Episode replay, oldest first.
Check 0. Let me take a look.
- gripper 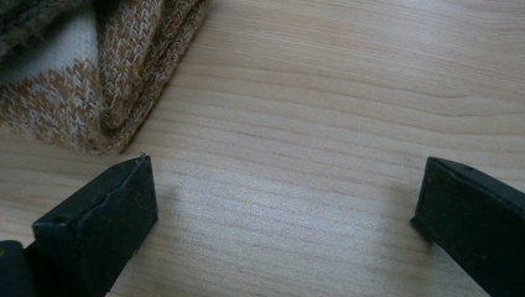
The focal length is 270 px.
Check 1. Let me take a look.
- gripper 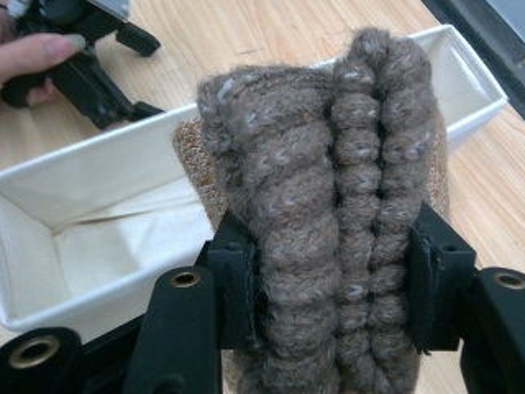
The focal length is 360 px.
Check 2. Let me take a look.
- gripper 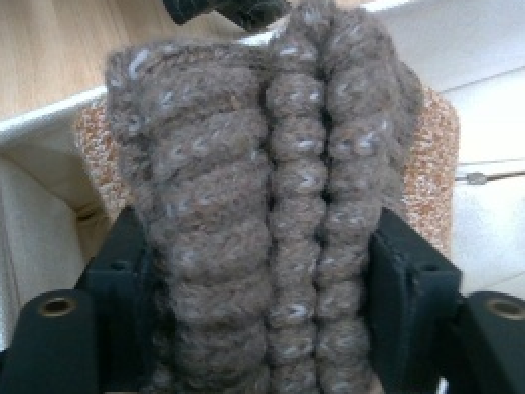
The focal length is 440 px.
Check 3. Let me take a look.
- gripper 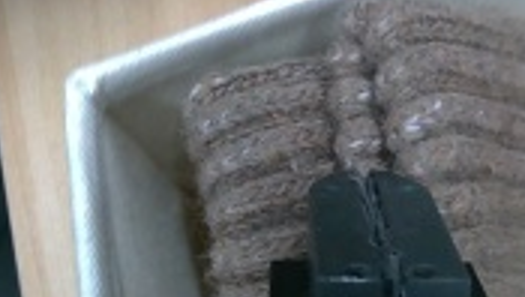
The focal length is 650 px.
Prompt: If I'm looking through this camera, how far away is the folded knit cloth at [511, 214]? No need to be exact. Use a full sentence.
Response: From the lens, the folded knit cloth at [511, 214] is about 14 cm away.

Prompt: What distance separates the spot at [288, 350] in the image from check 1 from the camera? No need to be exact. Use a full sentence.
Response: The range from the camera to the spot at [288, 350] in the image from check 1 is 8 cm.

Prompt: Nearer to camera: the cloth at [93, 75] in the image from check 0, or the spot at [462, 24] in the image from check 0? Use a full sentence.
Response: Of the cloth at [93, 75] in the image from check 0 and the spot at [462, 24] in the image from check 0, the shallower in depth is the cloth at [93, 75] in the image from check 0.

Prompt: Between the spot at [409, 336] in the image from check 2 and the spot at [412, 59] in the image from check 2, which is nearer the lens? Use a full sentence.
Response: In the depth comparison of the spot at [412, 59] in the image from check 2 and the spot at [409, 336] in the image from check 2, the closer one is the spot at [409, 336] in the image from check 2.

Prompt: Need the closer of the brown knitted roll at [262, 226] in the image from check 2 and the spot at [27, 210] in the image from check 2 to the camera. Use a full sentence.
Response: Comparing the brown knitted roll at [262, 226] in the image from check 2 with the spot at [27, 210] in the image from check 2, the nearer to the camera is the brown knitted roll at [262, 226] in the image from check 2.

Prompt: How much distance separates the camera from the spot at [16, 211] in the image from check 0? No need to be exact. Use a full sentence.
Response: The spot at [16, 211] in the image from check 0 sits 10 cm from the camera.

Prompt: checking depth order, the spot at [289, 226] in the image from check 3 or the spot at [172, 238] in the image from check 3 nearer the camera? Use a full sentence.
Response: Weighing the spot at [289, 226] in the image from check 3 against the spot at [172, 238] in the image from check 3 for camera distance, the nearer is the spot at [289, 226] in the image from check 3.

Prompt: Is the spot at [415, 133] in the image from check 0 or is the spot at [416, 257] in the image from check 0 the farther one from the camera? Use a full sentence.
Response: Between the spot at [415, 133] in the image from check 0 and the spot at [416, 257] in the image from check 0, the one lying at greater depth is the spot at [415, 133] in the image from check 0.

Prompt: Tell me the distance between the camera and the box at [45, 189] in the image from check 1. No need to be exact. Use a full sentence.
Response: The distance between the lens and the box at [45, 189] in the image from check 1 is 26 cm.

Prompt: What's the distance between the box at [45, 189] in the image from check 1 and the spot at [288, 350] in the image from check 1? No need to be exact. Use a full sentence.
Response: Measured in 3D, the distance from the box at [45, 189] in the image from check 1 to the spot at [288, 350] in the image from check 1 is 25 cm.

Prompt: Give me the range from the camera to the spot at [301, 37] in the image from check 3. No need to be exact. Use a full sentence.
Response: Seen from the camera, the spot at [301, 37] in the image from check 3 lies at a depth of 12 cm.

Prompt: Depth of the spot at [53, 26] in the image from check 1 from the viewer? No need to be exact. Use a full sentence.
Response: The spot at [53, 26] in the image from check 1 is at a depth of 28 cm.

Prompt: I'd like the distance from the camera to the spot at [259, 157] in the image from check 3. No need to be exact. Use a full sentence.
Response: The spot at [259, 157] in the image from check 3 has a depth from the camera of 13 cm.

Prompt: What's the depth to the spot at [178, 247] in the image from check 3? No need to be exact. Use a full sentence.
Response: From the lens, the spot at [178, 247] in the image from check 3 is about 16 cm away.

